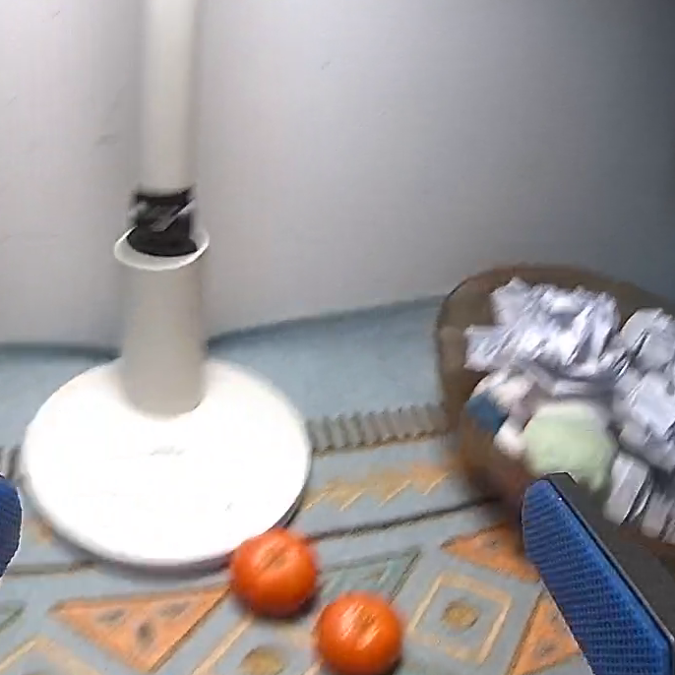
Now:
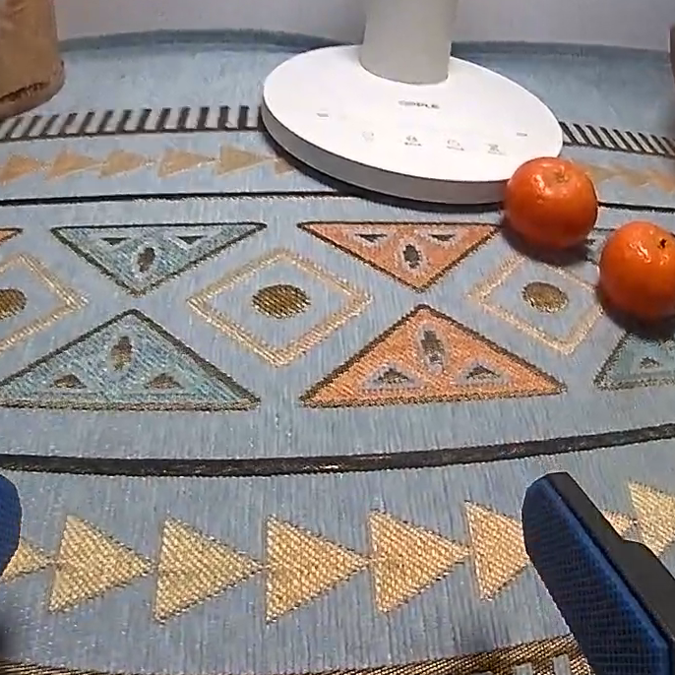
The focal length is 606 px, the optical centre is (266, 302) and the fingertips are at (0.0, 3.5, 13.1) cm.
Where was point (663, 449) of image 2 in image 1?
out of view
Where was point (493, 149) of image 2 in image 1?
[229, 505]
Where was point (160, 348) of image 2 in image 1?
out of view
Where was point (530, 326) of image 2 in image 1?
out of view
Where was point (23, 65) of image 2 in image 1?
out of view
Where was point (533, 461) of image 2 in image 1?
out of view
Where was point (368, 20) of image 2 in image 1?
[121, 353]
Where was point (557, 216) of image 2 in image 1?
[274, 594]
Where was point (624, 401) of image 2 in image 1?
out of view
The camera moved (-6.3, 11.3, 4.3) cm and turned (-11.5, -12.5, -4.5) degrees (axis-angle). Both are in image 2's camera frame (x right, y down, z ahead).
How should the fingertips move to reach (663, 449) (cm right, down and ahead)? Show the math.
Same point in image 1: out of view, so can't triangulate
Depth by eye ~ 16.0 cm
Right of the camera ~ 12.8 cm
Down from the camera ~ 4.7 cm
From the fingertips = (right, down, depth) - fingertips = (12.8, 4.7, 16.0) - (0.0, 3.5, 13.1) = (12.8, 1.2, 2.9) cm
Would the fingertips close on that exact spot? no
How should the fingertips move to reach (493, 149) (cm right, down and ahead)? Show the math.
Same point in image 1: (229, 505)
Lens distortion: too large to triangulate
Depth by eye ~ 25.8 cm
Right of the camera ~ 10.4 cm
Down from the camera ~ -7.0 cm
From the fingertips = (right, down, depth) - fingertips = (10.4, -7.0, 25.8) - (0.0, 3.5, 13.1) = (10.4, -10.5, 12.7) cm
Would the fingertips close on that exact spot? no
